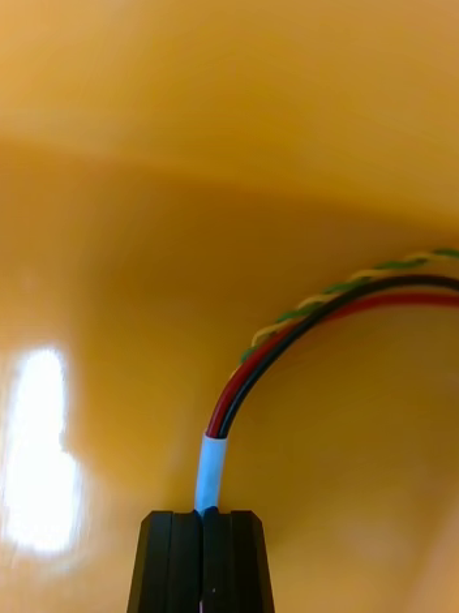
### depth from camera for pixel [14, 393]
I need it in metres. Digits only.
0.103

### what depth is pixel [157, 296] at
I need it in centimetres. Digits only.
9.7

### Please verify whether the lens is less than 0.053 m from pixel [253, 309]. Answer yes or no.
no

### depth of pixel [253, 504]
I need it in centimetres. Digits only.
11.0

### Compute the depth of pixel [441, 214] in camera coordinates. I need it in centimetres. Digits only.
9.2

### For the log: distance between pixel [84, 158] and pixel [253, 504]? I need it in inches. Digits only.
3.0

